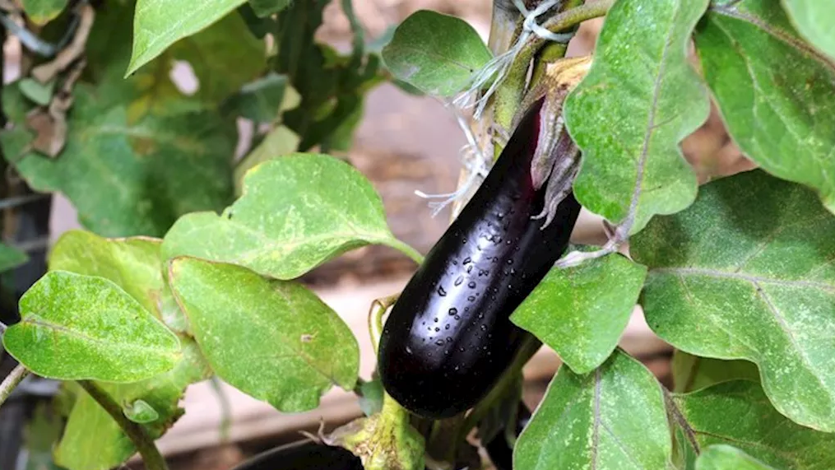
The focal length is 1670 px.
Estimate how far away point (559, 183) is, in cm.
79.3
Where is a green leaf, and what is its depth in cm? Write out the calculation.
Location: (286, 219)
Edges: (164, 242), (381, 202)
Apparent size = √((381 - 164)² + (242 - 202)²) = 221 px
Physical size ≈ 11.8 cm
Depth = focal length × physical size / apparent size = 1670 × 11.8 / 221 = 89.2 cm
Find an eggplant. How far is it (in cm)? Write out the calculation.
Location: (479, 281)
Edges: (413, 411), (564, 132)
Apparent size = √((564 - 413)² + (411 - 132)²) = 317 px
Physical size ≈ 15.3 cm
Depth = focal length × physical size / apparent size = 1670 × 15.3 / 317 = 80.6 cm
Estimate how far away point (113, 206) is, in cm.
116.3
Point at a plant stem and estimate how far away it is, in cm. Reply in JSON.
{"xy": [150, 464], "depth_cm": 92.3}
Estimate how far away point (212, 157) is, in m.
1.189
